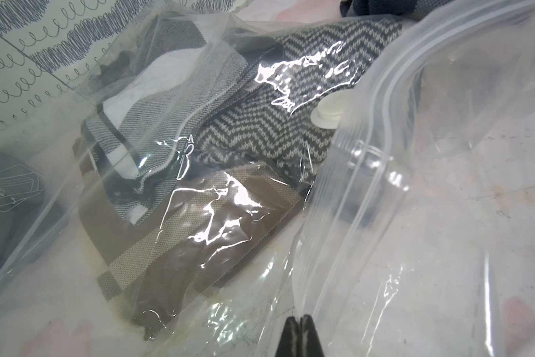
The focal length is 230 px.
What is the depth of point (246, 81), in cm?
23.0
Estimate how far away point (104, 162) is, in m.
0.259
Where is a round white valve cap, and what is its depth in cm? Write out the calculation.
Position in the image: (328, 112)
Opposite edges: (320, 128), (337, 91)
Apparent size = sqrt((337 - 320)**2 + (128 - 91)**2) = 41 px
Actual size ~ 3.7 cm
Depth = focal length * actual size / apparent size = 230 * 3.7 / 41 = 20.8 cm
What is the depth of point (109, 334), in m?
0.246
